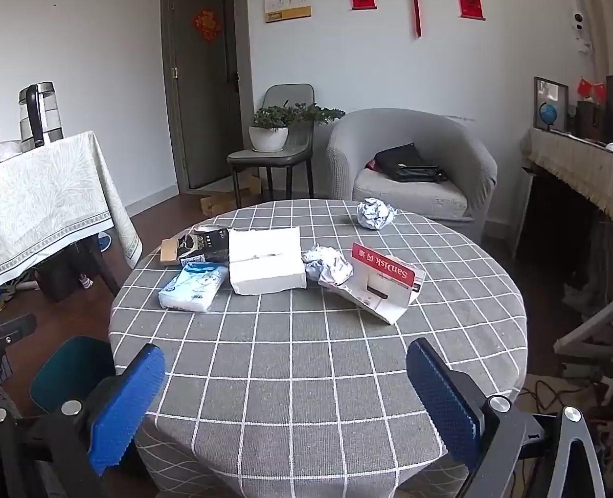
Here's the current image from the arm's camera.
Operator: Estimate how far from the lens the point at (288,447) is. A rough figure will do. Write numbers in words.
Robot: sixteen centimetres
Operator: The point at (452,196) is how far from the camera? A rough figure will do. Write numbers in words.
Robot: one hundred eleven centimetres
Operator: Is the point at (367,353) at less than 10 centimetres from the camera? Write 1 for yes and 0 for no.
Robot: 0
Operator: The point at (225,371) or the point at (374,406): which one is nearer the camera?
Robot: the point at (374,406)
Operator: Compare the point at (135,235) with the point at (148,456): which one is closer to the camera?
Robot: the point at (148,456)
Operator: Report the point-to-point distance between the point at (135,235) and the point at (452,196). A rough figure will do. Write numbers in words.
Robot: one hundred sixteen centimetres
